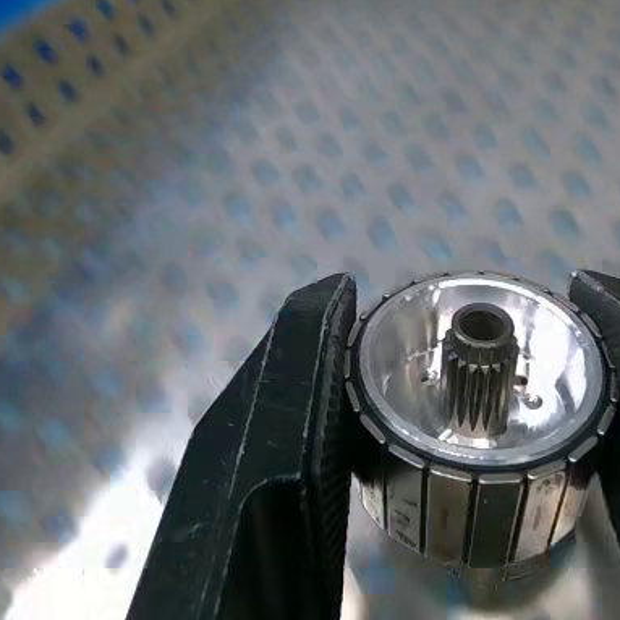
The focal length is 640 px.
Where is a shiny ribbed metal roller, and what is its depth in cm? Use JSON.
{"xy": [483, 386], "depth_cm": 7.6}
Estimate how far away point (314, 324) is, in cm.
8.1
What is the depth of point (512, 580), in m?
0.109
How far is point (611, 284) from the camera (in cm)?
8.8
